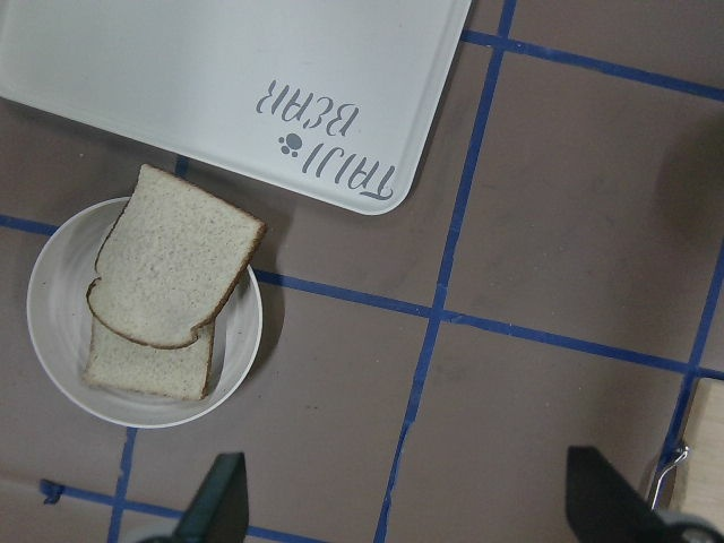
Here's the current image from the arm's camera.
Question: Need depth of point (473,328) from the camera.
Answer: 18.5 in

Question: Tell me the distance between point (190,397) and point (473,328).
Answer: 10.0 in

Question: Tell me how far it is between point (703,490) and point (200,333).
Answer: 18.3 in

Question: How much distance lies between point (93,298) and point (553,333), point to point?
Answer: 15.4 in

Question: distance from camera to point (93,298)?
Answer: 16.5 in

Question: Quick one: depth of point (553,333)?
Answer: 18.5 in

